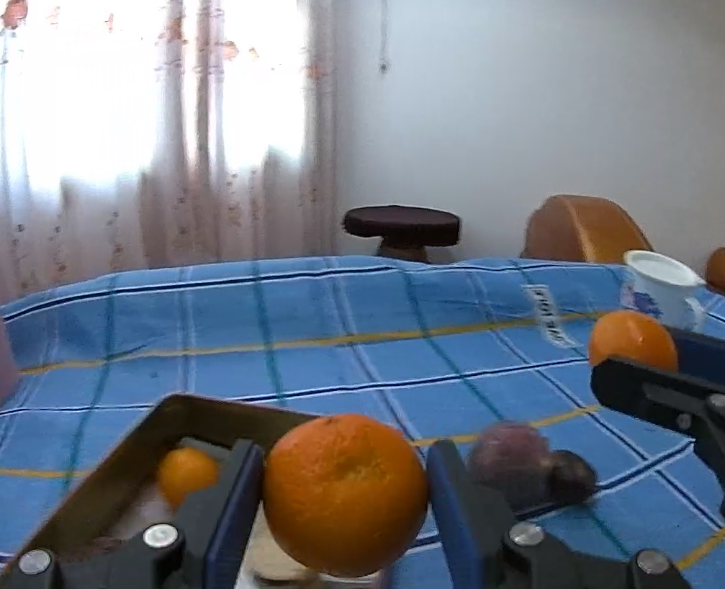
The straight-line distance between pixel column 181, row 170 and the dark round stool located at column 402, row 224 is 1092mm.
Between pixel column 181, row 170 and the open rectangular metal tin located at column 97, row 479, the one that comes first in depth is the open rectangular metal tin located at column 97, row 479.
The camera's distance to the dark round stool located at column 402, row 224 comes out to 2072mm.
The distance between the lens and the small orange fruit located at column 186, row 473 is 203mm.
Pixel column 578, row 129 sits 2202mm from the camera.
